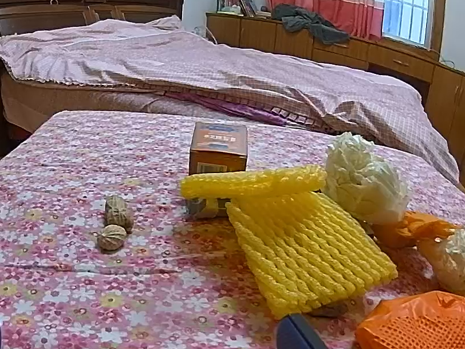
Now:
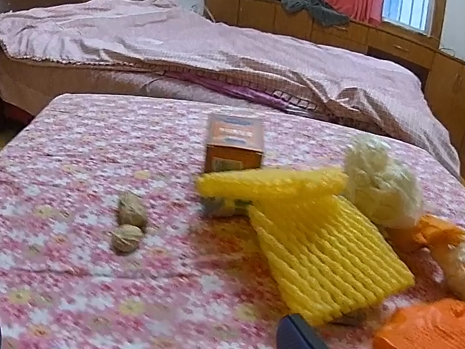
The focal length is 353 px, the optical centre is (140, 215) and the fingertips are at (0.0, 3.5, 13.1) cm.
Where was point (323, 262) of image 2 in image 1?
[300, 253]
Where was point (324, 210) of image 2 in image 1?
[303, 206]
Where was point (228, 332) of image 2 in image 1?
[205, 323]
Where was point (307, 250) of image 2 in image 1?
[283, 243]
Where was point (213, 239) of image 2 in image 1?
[196, 239]
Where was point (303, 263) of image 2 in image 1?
[279, 255]
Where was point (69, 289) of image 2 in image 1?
[53, 283]
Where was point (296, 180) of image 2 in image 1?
[272, 175]
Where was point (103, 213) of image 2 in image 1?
[91, 216]
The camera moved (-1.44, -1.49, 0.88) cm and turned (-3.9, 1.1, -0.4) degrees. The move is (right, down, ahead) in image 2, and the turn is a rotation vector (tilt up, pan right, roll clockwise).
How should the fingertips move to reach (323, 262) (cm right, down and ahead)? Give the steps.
In image 1: (300, 253)
Lens distortion: too large to triangulate
Depth ≈ 16.4 cm
Right of the camera ≈ 9.5 cm
Down from the camera ≈ 2.4 cm
From the fingertips = (right, down, depth) - fingertips = (9.5, 2.4, 16.4) - (0.0, 3.5, 13.1) = (9.5, -1.1, 3.3) cm
Would closing now pinch that exact spot? no
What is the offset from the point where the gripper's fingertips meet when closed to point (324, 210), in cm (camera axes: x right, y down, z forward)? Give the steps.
In image 1: (303, 206)
Lens distortion: too large to triangulate
Depth ≈ 18.7 cm
Right of the camera ≈ 10.8 cm
Down from the camera ≈ -0.3 cm
From the fingertips = (right, down, depth) - fingertips = (10.8, -0.3, 18.7) - (0.0, 3.5, 13.1) = (10.8, -3.8, 5.6) cm
Would closing now pinch that exact spot? no
